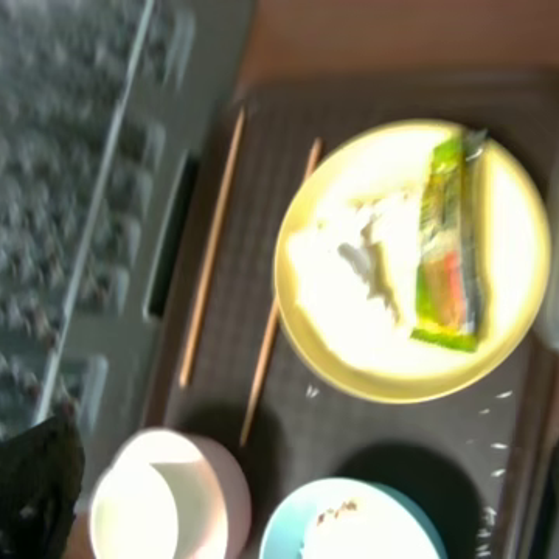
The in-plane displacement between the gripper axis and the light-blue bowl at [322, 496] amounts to 0.5 centimetres to the right and 19.2 centimetres down.
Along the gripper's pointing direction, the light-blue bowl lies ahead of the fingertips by 16.5 centimetres.
